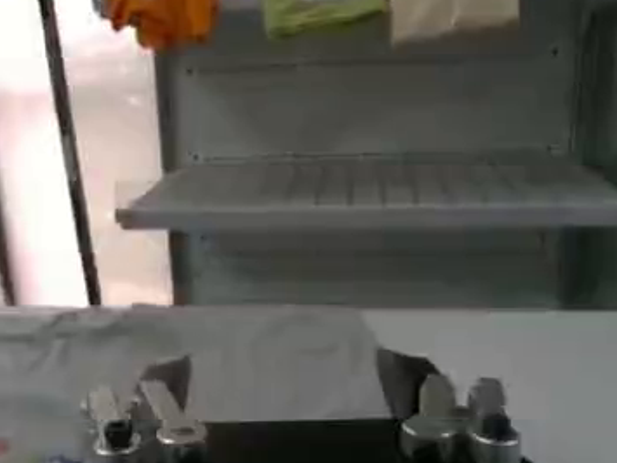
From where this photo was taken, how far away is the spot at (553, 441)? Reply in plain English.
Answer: Estimated at 31 centimeters.
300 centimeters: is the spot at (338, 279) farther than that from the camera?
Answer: nope
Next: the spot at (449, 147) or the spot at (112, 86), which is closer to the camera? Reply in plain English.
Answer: The spot at (449, 147) is closer.
